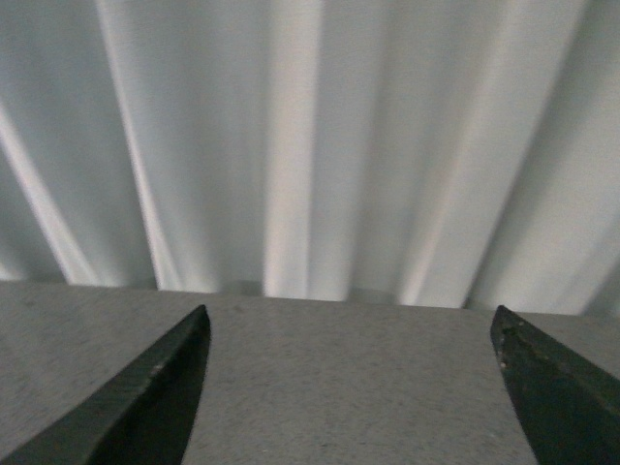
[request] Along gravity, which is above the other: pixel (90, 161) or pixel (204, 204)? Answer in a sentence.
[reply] The one that's higher is pixel (90, 161).
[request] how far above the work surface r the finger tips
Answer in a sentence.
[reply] The fingertips are 33.2 centimetres off the work surface.
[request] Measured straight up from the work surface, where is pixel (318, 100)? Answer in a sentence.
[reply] Relative to the work surface, the height of pixel (318, 100) is 30.2 centimetres.
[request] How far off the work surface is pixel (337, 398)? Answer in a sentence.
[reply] Measured up from the work surface, pixel (337, 398) is at 0.0 centimetres.
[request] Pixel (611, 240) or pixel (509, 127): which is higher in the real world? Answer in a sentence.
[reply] The one that's higher is pixel (509, 127).
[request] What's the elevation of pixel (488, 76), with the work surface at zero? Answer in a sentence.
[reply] Measured up from the work surface, pixel (488, 76) is at 33.1 centimetres.
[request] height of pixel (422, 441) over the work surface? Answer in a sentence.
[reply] Relative to the work surface, the height of pixel (422, 441) is 0.0 centimetres.
